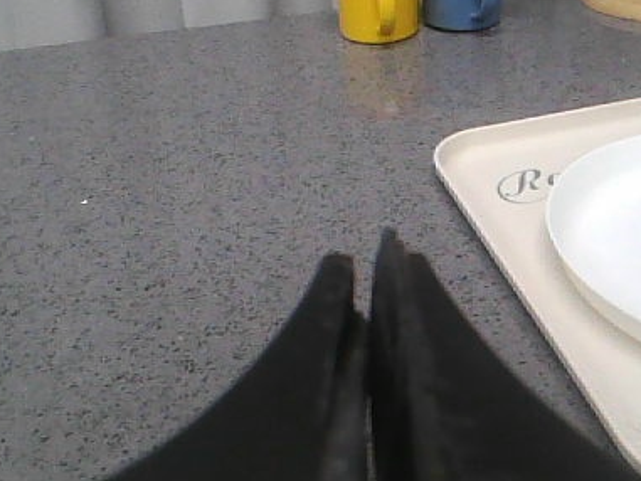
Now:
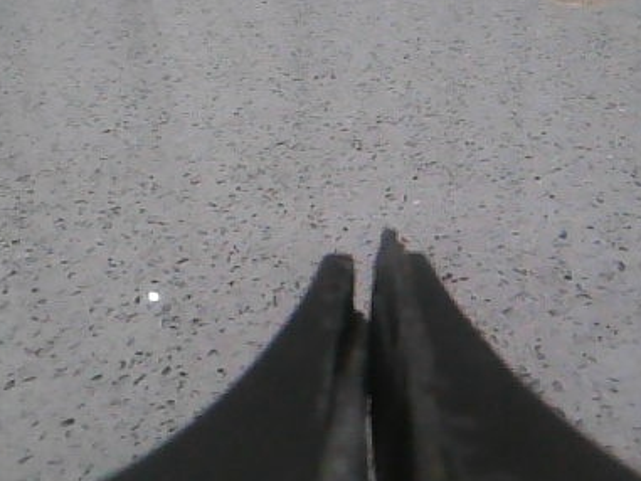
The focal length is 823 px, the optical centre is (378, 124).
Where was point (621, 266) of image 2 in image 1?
hidden
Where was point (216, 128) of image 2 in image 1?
[59, 368]
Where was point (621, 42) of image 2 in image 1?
[411, 204]
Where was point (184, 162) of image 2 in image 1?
[33, 416]
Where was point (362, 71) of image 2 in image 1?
[190, 273]
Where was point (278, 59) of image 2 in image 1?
[110, 270]
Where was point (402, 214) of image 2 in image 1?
hidden
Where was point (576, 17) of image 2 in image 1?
[373, 178]
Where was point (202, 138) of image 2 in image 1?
[47, 383]
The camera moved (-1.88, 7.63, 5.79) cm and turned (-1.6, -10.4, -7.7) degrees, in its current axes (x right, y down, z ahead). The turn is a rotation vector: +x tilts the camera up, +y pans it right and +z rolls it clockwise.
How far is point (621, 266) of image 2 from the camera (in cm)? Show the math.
Match in image 1: hidden, so can't triangulate
Depth by eye ≈ 23.4 cm
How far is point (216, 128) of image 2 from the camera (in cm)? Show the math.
Match in image 1: (59, 368)
Lens distortion: small
Corrected for the turn = (59, 368) rotated by (1.6, 10.4, 7.7) degrees = (196, 298)
Shift in y = 298 - 128 = 170 px
Pixels from centre = 298 - 124 = 174 px
Depth = (focal length × move down - pixels from centre × move ahead) / shift = (823 × 7.63 - 174 × 5.79) / 170 = (6279.49 - 1007.46) / 170 = 5272.03 / 170 = 31.0 cm
